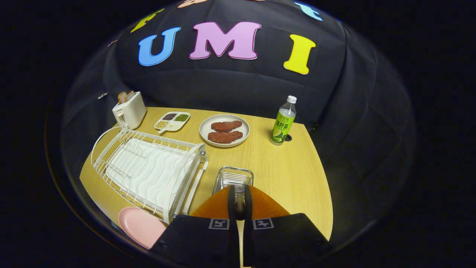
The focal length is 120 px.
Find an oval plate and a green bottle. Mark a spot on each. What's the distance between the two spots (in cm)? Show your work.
Oval plate: pixel (205, 129), depth ≈ 47.7 cm
Green bottle: pixel (286, 114), depth ≈ 36.4 cm
Gap in the image plane ≈ 29.3 cm
Depth gap = 47.7 − 36.4 = 11.3 cm
Distance = √(gap in the image plane² + depth gap²) = √(29.3² + 11.3²) = 31.4 cm
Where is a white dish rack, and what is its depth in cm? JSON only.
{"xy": [146, 164], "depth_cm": 30.6}
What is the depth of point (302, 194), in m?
0.290
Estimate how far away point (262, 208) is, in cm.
8.6
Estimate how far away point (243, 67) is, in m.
0.509
